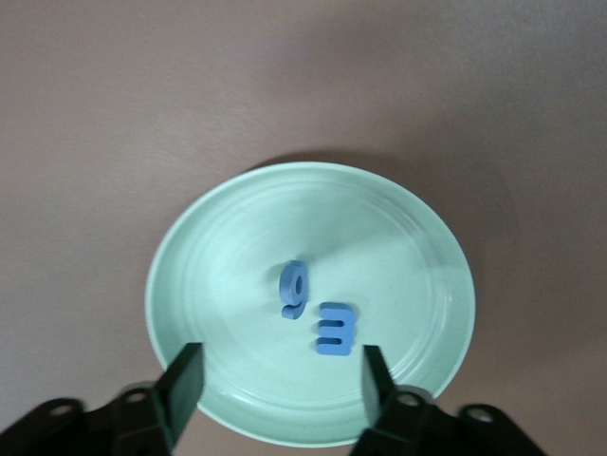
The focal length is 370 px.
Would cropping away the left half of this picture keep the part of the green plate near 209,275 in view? No.
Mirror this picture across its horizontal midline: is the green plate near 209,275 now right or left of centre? Left.
